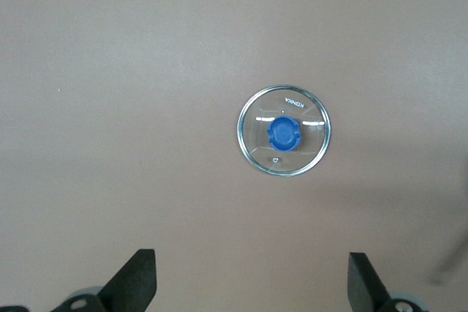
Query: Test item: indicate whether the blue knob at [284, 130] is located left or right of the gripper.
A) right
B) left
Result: A
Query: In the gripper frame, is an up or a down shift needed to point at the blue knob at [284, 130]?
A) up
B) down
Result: A
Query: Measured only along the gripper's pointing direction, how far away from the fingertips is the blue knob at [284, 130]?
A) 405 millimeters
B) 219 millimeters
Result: A
